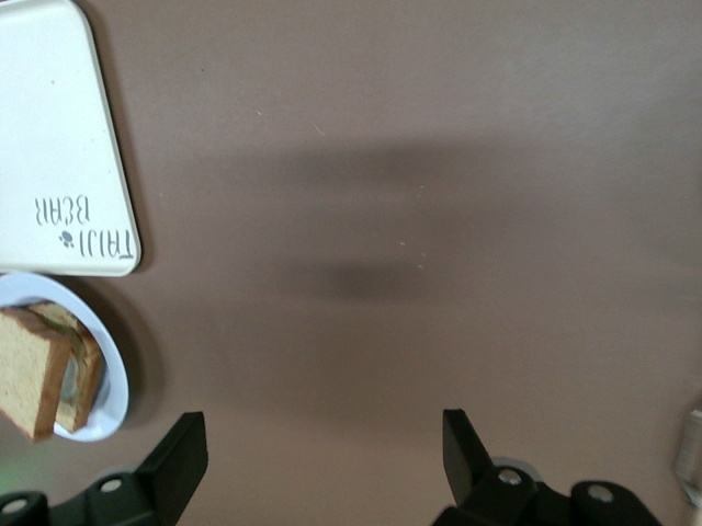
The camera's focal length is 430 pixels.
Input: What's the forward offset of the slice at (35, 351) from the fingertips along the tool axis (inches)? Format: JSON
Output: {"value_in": 10.8}
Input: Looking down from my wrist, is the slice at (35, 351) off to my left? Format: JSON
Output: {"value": true}
